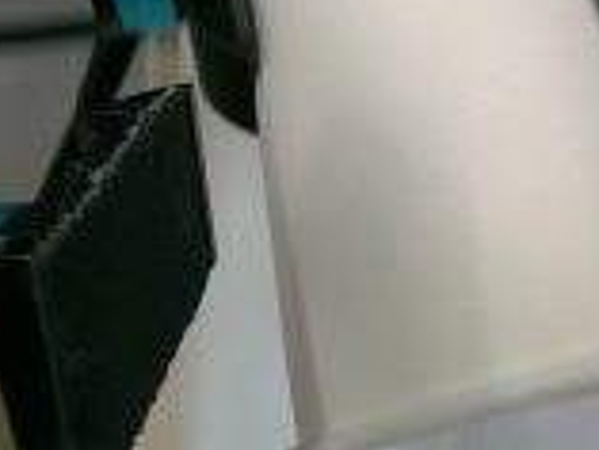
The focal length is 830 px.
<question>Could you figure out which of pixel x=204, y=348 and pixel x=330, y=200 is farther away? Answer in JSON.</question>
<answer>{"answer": "pixel x=204, y=348"}</answer>
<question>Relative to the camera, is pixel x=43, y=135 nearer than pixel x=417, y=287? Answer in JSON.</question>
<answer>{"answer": false}</answer>
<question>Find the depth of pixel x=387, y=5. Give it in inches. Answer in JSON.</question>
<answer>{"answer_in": 4.2}</answer>
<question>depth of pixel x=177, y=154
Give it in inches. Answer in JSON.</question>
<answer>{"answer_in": 4.2}</answer>
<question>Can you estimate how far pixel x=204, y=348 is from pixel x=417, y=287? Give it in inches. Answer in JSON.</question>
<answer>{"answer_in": 6.9}</answer>
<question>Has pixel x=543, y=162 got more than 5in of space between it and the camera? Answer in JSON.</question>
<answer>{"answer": false}</answer>
